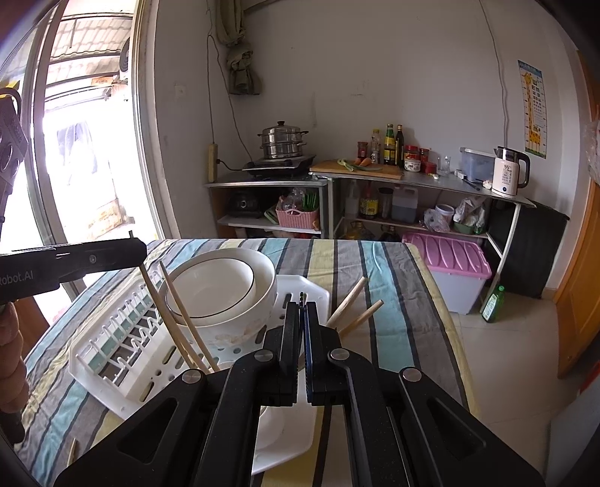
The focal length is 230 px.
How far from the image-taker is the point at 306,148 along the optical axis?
143.2 centimetres

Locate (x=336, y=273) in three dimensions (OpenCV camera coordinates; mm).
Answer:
(66, 37, 393)

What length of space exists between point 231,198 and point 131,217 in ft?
8.485

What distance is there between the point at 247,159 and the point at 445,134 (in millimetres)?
1365

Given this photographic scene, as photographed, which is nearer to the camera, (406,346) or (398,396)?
(398,396)

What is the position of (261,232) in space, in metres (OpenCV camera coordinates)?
(-0.257, -0.132, 1.584)

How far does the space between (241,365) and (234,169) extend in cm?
158.1

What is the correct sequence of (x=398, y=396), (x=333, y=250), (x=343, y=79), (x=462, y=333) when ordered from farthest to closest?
1. (x=343, y=79)
2. (x=462, y=333)
3. (x=333, y=250)
4. (x=398, y=396)

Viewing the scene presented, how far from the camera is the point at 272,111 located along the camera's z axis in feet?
4.505

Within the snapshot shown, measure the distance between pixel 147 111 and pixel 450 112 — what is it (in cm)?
170.0

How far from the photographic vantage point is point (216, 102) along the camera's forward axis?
3.815ft

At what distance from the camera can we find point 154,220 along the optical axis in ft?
3.683

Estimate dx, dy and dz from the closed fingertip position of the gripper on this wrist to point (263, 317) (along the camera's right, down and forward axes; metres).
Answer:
(-0.039, 0.036, 0.113)

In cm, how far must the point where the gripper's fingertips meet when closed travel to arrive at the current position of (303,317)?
2.0

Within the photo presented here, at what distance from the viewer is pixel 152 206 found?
1.073 m

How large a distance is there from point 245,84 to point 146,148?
806 mm

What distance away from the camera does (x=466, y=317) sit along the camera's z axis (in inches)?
41.20

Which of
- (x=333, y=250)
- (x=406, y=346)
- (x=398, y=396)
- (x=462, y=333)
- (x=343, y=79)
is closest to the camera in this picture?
(x=398, y=396)

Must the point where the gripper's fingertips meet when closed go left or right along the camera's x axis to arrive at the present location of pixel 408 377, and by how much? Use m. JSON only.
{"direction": "right", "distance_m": 0.035}

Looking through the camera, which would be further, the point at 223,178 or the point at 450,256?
the point at 223,178

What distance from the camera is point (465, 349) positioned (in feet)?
2.877

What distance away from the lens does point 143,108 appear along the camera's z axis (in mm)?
812

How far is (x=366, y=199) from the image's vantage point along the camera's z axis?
51.41 inches

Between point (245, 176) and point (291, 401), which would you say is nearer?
point (291, 401)

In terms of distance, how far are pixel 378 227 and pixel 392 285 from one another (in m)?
1.168

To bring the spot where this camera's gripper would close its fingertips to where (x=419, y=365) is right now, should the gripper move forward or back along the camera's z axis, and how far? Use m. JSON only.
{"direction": "forward", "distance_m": 0.090}

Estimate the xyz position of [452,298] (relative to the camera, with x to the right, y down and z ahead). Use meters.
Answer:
(0.844, 0.254, 1.040)
